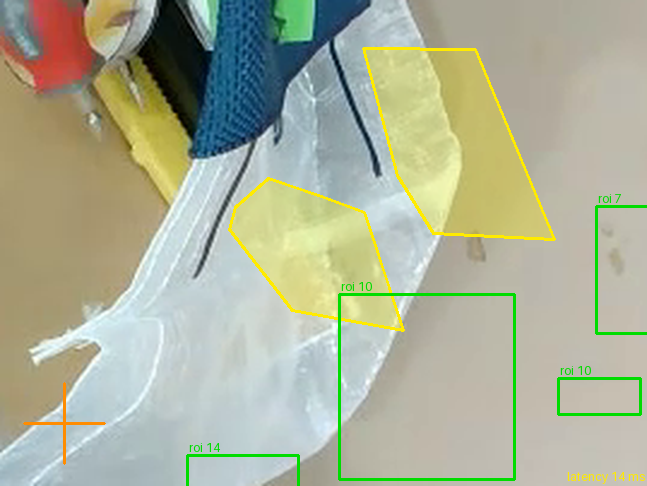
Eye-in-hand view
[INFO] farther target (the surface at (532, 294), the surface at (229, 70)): surface at (532, 294)
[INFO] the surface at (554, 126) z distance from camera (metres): 0.352
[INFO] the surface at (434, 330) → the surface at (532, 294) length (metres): 0.046
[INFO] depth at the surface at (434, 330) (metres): 0.378
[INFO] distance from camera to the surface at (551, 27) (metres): 0.346
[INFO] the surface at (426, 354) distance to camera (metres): 0.380
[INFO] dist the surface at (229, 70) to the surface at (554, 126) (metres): 0.250
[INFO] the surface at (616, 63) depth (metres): 0.343
